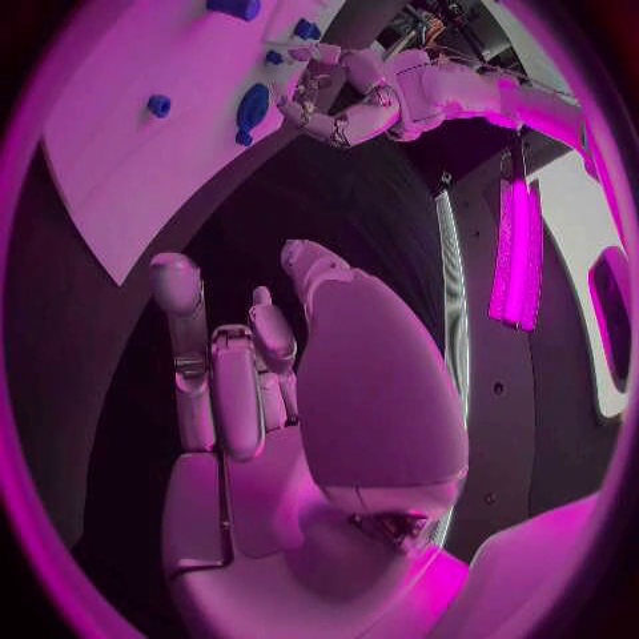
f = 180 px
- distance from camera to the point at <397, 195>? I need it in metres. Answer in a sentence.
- In this image, the depth of the point at <397, 195> is roughly 1.359 metres.
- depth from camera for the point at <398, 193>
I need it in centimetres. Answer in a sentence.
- The distance between the lens and the point at <398, 193> is 137.9 centimetres.
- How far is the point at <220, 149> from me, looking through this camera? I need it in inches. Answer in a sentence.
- Along the camera's viewing axis, the point at <220, 149> is 7.6 inches out.
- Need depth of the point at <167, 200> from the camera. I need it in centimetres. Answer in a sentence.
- The point at <167, 200> lies at roughly 15.4 centimetres from the camera.
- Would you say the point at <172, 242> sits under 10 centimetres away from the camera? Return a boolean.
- False
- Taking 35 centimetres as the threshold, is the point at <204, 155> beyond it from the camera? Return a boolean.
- False
